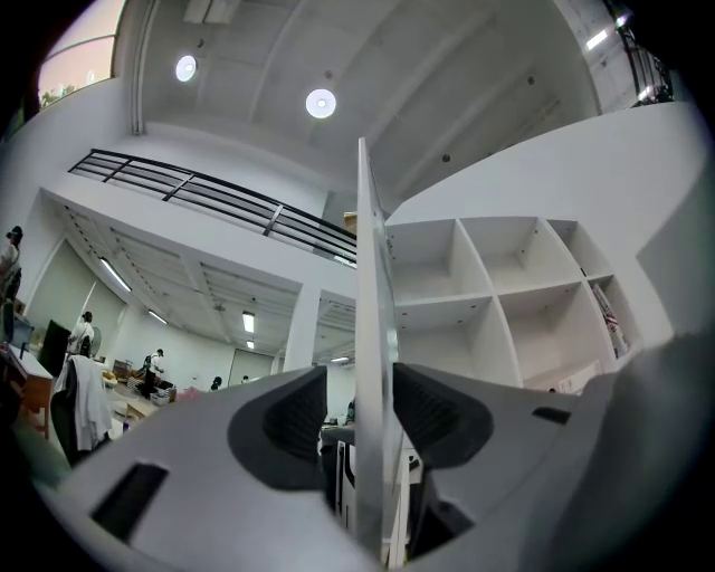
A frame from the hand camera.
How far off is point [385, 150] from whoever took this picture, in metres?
I'd estimate 3.297m.

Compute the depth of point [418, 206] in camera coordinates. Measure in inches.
About 80.8in from the camera.

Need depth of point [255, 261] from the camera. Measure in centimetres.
Depth: 164.1cm.

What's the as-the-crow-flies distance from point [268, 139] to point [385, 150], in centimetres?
Looks like 259.9cm.

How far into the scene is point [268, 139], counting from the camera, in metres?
Depth: 2.622m.

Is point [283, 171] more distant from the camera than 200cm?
Yes

